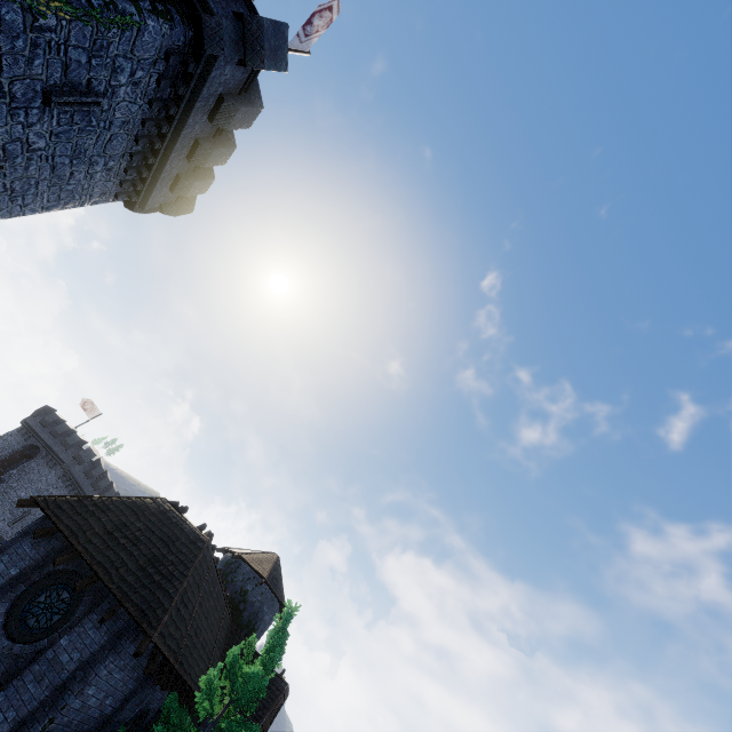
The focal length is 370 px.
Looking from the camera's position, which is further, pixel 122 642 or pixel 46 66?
pixel 122 642

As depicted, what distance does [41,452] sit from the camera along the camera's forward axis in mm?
43156

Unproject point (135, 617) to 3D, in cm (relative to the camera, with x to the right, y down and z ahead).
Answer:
(-687, 749, 1091)

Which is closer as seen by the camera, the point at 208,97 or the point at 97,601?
the point at 97,601

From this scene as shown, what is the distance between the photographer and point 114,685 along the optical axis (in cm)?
1114

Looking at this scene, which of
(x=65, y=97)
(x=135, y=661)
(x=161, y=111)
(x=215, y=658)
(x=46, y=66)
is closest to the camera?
(x=46, y=66)

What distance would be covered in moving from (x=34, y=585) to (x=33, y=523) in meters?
2.20

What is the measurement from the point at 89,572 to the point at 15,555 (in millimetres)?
2381

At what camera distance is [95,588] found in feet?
38.9

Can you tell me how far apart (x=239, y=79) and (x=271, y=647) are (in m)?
21.1

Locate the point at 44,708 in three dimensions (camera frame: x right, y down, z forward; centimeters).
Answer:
(-845, 899, 960)

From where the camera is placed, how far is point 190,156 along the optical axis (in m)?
16.0

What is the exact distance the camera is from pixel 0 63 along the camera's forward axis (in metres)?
9.16

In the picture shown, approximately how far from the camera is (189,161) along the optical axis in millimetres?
16266

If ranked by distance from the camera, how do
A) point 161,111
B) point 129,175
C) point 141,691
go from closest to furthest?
point 141,691 < point 161,111 < point 129,175

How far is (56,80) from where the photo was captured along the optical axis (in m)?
10.4

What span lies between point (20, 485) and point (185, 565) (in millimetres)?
41441

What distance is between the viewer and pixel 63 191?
49.0 ft

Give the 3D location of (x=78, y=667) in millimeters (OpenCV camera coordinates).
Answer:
(-8025, 8408, 10211)

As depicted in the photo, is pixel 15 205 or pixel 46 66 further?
pixel 15 205

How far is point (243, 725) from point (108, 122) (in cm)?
2070

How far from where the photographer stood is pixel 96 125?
41.4ft

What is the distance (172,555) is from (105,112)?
614 inches
